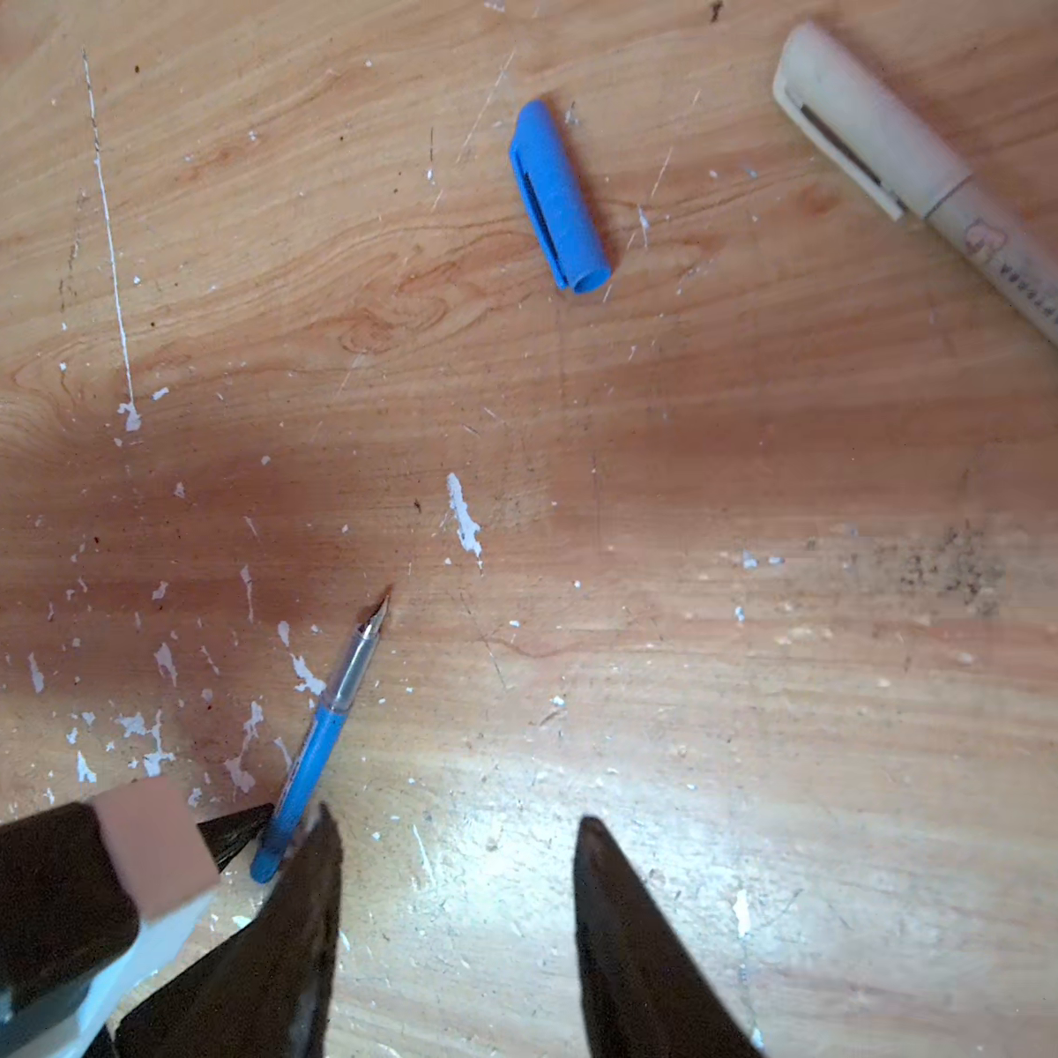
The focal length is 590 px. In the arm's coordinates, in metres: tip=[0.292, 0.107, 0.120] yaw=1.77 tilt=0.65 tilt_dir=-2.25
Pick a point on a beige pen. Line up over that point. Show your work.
Beige pen: at (850, 115)
Going straight down, the gripper lands at: (594, 686)
Offset right in the picture: about 0.069 m
Offset up in the picture: about 0.147 m
Picture right, in the arm's axes = (cos(yaw), sin(yaw)) = (cos(1.77), sin(1.77)) = (-0.198, 0.980)
Picture up, in the arm's axes = (-sin(yaw), cos(yaw)) = (-0.980, -0.198)
Move = offset right * picture right + offset up * picture up = 0.069 * (-0.198, 0.980) + 0.147 * (-0.980, -0.198) = (-0.158, 0.039) m
New position = tip + move = (0.292, 0.107) + (-0.158, 0.039) = (0.134, 0.146) m
Length of the move = sqrt((-0.158)^2 + 0.039^2) = 0.163 m
Lined up before moving (within 0.02 m)? 0.163 >= 0.02, so no
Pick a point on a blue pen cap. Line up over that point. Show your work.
Blue pen cap: at (556, 207)
Going straight down, the gripper lands at: (594, 686)
Offset right in the picture: about -0.008 m
Offset up in the picture: about 0.139 m
Picture right, in the arm's axes = (cos(yaw), sin(yaw)) = (cos(1.77), sin(1.77)) = (-0.198, 0.980)
Picture up, in the arm's axes = (-sin(yaw), cos(yaw)) = (-0.980, -0.198)
Move = offset right * picture right + offset up * picture up = -0.008 * (-0.198, 0.980) + 0.139 * (-0.980, -0.198) = (-0.135, -0.035) m
New position = tip + move = (0.292, 0.107) + (-0.135, -0.035) = (0.157, 0.072) m
Length of the move = sqrt((-0.135)^2 + (-0.035)^2) = 0.139 m
Lined up before moving (within 0.02 m)? 0.139 >= 0.02, so no
